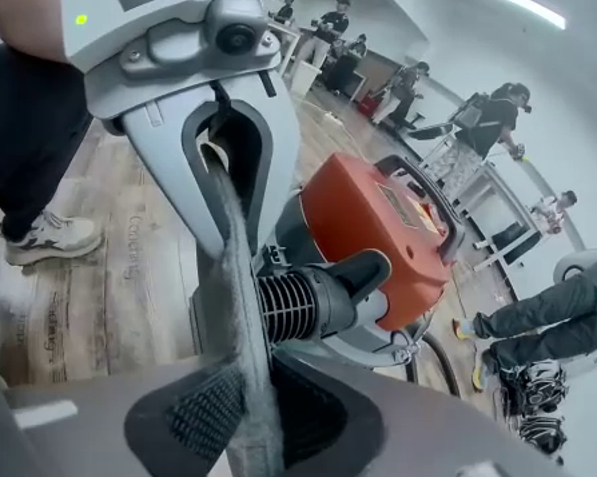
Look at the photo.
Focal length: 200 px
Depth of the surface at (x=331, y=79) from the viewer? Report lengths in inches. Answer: 168.0 in
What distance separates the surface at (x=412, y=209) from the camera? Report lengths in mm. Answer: 258 mm
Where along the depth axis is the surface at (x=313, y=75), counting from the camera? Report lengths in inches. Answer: 93.2 in
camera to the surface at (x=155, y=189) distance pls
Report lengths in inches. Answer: 22.1 in
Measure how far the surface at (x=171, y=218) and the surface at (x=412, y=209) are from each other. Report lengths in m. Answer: 0.597 m
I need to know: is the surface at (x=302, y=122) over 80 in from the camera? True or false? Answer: False
